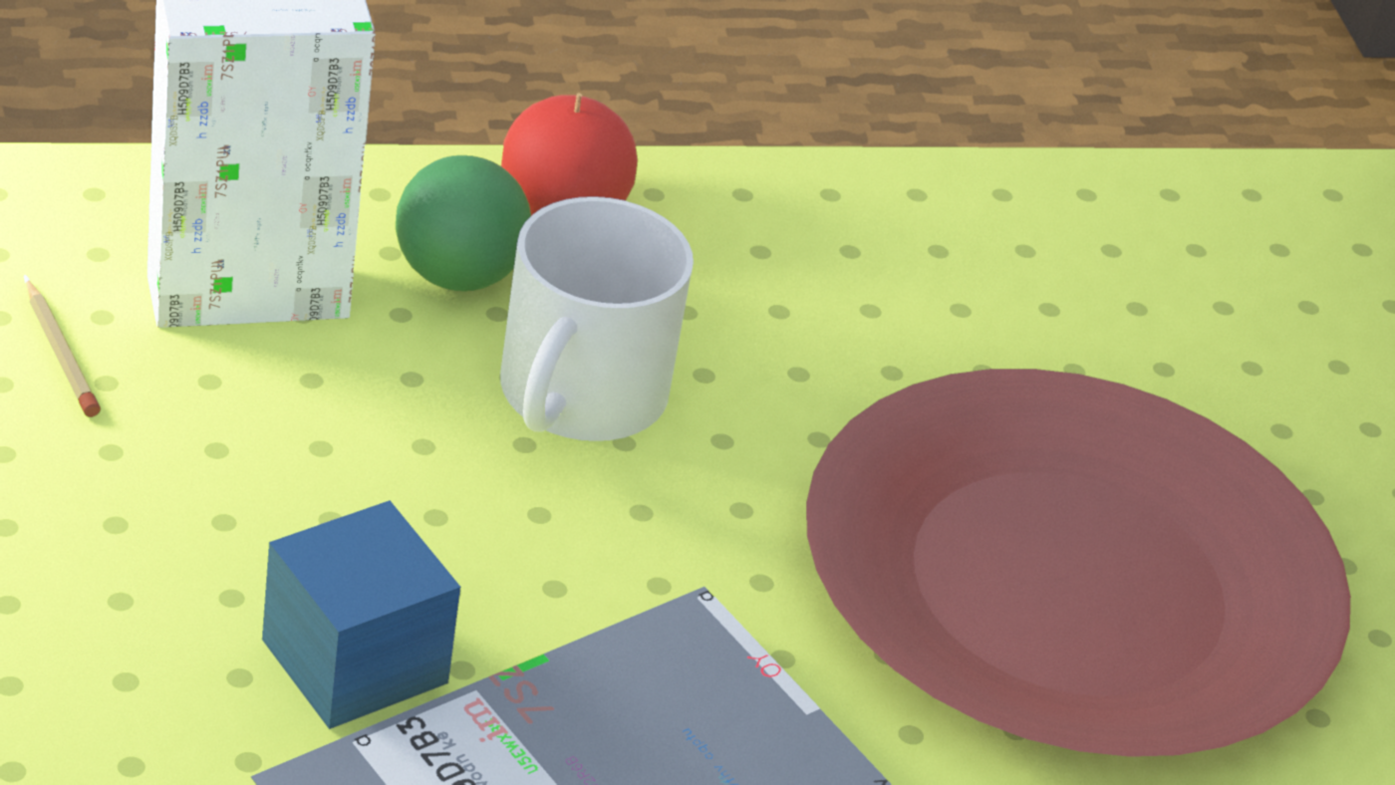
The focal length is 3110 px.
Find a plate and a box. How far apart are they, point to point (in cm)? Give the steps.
Plate: pixel (1078, 562), depth ~ 144.3 cm
Box: pixel (257, 158), depth ~ 142.8 cm
Offset across the image ~ 42.2 cm
Depth offset = 144.3 - 142.8 = 1.5 cm
Distance = sqrt(offset across the image**2 + depth offset**2) = sqrt(42.2**2 + 1.5**2) = 42.2 cm
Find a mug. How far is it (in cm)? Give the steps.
Pixel: (591, 344)
Edge pixels: (574, 438), (614, 200)
Span in pixels = sqrt((614 - 574)**2 + (438 - 200)**2) = 241 px
Actual span ~ 11.5 cm
Distance from the camera = focal length * actual span / span in pixels = 3110 * 11.5 / 241 = 148.4 cm
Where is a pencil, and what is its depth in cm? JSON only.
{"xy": [63, 352], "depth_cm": 144.7}
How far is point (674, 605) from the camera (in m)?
1.364
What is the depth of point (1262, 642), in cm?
141.1
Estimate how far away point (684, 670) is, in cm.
133.4
